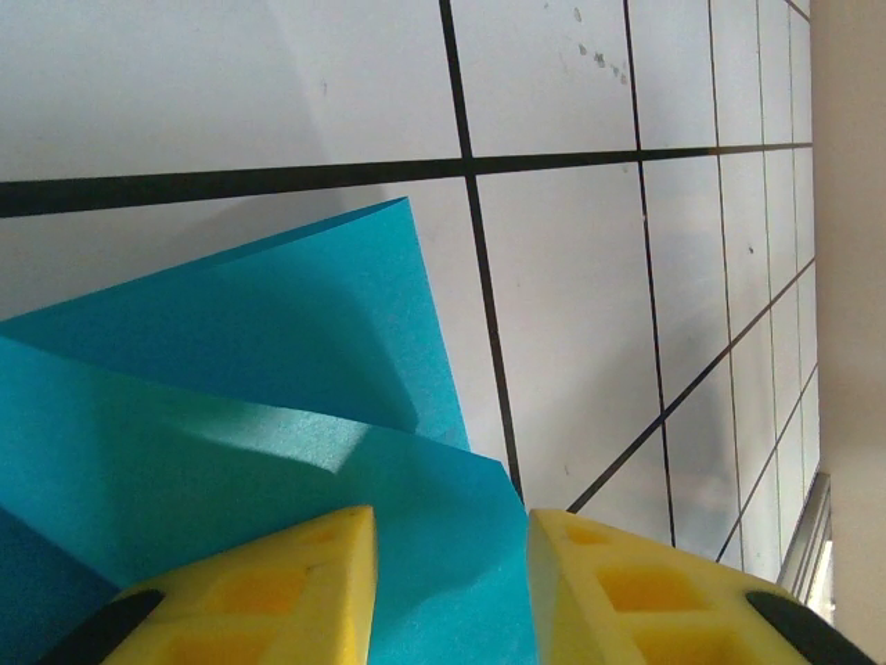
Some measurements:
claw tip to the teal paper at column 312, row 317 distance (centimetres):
4.4
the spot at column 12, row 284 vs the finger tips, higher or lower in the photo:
higher
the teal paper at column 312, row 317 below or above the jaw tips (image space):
above
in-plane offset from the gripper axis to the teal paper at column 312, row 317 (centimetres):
left by 2.1 / up by 3.8
